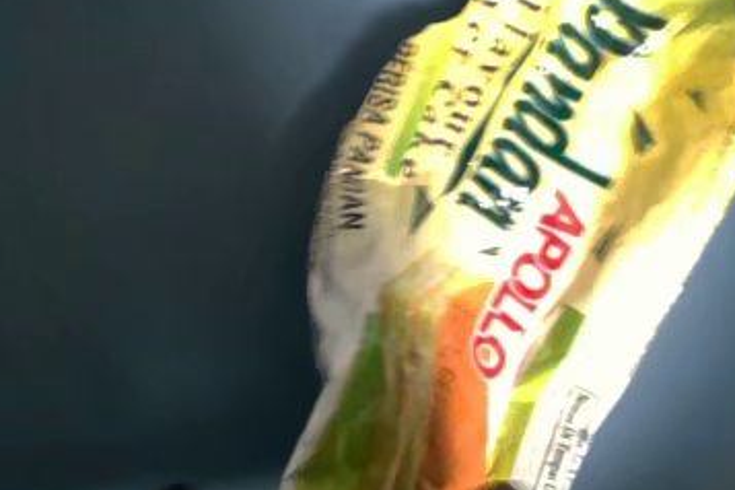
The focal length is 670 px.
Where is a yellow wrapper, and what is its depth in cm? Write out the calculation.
Position in the image: (556, 132)
Opposite edges: (335, 157), (652, 332)
Size in the image = sqrt((652 - 335)**2 + (332 - 157)**2) = 362 px
Actual size ~ 5.4 cm
Distance = focal length * actual size / size in the image = 670 * 5.4 / 362 = 10.0 cm
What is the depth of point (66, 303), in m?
0.110
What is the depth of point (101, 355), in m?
0.112
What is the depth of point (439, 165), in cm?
9.3
